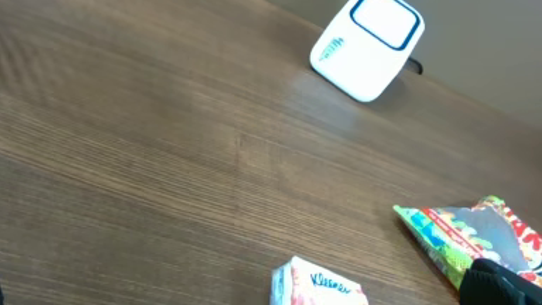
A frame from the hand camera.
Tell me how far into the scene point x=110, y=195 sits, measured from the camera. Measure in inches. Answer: 10.5 inches
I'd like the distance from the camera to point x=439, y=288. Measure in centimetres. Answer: 36.3 centimetres
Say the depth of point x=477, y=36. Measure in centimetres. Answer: 63.9 centimetres
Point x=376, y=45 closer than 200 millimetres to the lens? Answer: no
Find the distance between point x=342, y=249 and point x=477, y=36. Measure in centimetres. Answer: 44.3 centimetres
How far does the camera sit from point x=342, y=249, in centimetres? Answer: 33.9 centimetres
